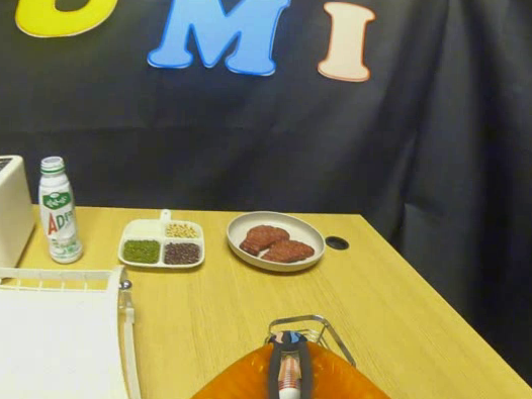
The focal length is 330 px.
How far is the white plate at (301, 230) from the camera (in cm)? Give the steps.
Physical size ≈ 19.6 cm
Edges: (226, 231), (323, 252)
Size in pixels = √((323 − 226)² + (252 − 231)²) = 99 px
Depth = focal length × physical size ÷ size in pixels = 330 × 19.6 ÷ 99 = 65.3 cm
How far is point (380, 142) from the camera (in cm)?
103.1
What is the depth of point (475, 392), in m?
0.327
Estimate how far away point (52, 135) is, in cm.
63.2
